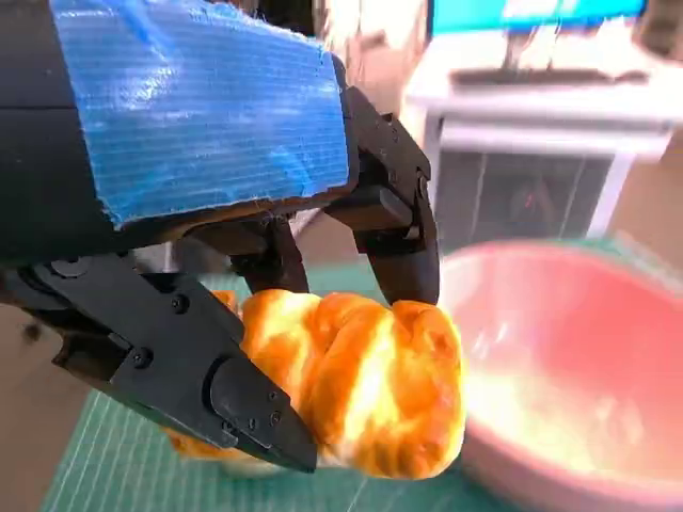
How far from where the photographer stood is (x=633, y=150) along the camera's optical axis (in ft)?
3.037

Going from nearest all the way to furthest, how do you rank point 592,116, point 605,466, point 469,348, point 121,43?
point 121,43, point 605,466, point 469,348, point 592,116

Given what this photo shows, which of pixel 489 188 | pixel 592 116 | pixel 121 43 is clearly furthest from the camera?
pixel 489 188

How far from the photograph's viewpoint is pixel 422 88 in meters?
1.004

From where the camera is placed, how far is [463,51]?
1254 mm

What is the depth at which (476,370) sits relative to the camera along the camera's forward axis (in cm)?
31.9

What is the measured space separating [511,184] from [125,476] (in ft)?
4.064

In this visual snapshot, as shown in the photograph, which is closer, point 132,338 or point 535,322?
point 132,338

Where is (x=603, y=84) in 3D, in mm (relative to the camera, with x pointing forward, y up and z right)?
(984, 413, 626)

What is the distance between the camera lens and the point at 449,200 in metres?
1.332

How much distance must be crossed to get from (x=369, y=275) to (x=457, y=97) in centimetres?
66.7

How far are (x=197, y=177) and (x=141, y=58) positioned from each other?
0.017m

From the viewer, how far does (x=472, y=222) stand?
1357 millimetres

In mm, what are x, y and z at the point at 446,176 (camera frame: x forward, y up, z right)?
(1287, 253, 328)

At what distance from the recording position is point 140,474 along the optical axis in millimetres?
278

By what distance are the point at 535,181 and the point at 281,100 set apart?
1.316 meters

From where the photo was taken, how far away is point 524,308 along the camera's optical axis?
33.3 cm

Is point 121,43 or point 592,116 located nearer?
point 121,43

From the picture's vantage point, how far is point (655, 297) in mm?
286

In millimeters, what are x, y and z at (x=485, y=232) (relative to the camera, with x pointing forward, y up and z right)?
(1365, 87, 473)

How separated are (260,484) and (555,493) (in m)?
0.176

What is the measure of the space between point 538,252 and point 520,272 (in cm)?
2.1
